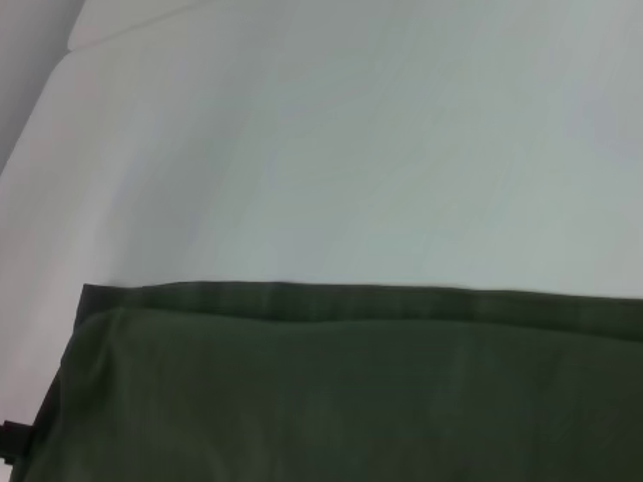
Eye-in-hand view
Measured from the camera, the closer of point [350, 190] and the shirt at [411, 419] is the shirt at [411, 419].
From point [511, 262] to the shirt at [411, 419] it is 3.1 in.
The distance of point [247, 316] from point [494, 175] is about 6.0 in.
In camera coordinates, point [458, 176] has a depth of 16.0 in.
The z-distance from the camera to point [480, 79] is 16.8 in.
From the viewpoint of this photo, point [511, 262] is 14.2 in away.
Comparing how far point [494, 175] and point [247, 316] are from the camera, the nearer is point [494, 175].
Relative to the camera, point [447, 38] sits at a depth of 18.2 in.
